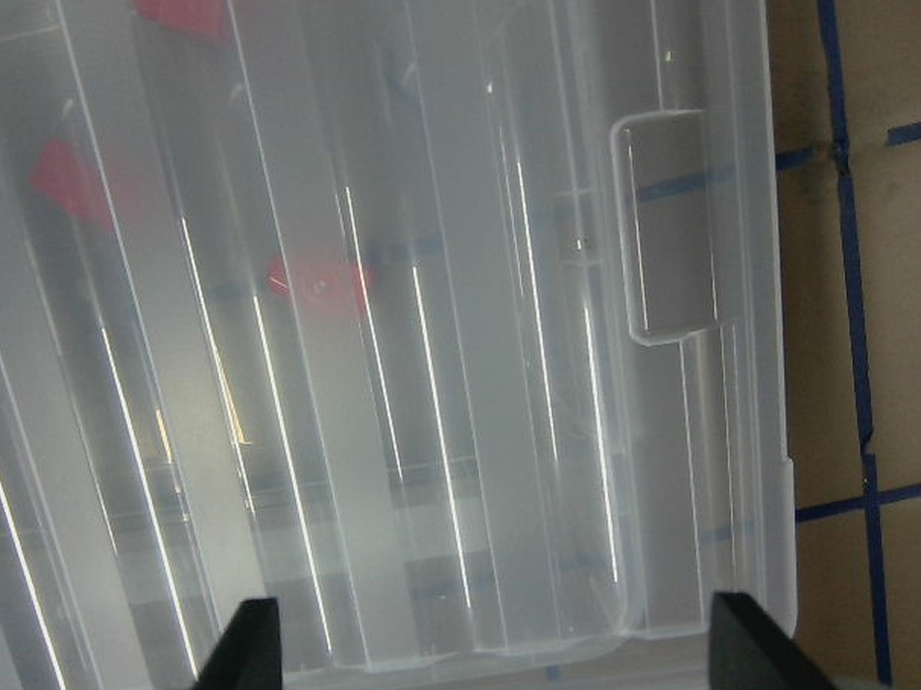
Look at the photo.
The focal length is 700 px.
How far ahead along the tool axis is the red block at (193, 12) from the TCP? (in centimetres) Number only.
11.2
Please say if the red block at (193, 12) is on the left or right of the tool.
left
How far do you have to raise or lower the gripper, in its own frame, to point straight at the red block at (193, 12)? (in centimetres) Number only. Positive means down.
-17.4
